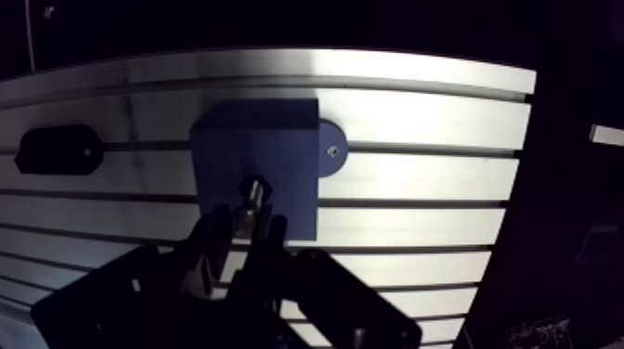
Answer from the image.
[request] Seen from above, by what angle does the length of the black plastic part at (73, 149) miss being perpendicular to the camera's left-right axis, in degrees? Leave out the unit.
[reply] 89
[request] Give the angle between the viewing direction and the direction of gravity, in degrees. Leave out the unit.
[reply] 26
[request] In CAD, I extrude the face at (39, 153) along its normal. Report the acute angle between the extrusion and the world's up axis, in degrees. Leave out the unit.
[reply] 13
